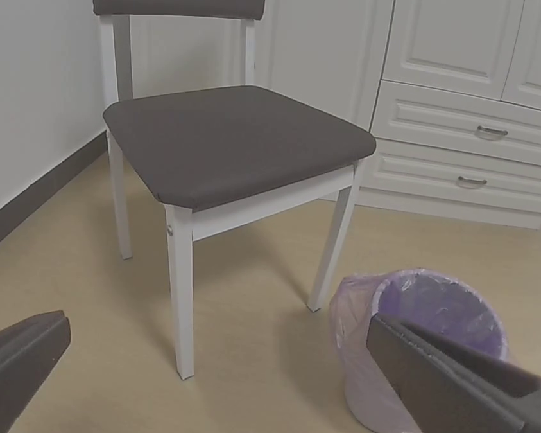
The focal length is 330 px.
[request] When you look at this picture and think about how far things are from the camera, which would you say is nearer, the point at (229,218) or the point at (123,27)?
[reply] The point at (229,218).
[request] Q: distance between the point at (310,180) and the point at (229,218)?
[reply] 5.9 inches.
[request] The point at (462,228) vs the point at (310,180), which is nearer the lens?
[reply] The point at (310,180).
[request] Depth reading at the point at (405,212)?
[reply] 46.7 inches.
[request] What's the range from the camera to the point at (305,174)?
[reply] 17.8 inches.
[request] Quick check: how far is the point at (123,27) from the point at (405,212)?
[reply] 48.9 inches.
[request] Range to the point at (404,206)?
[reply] 46.2 inches.
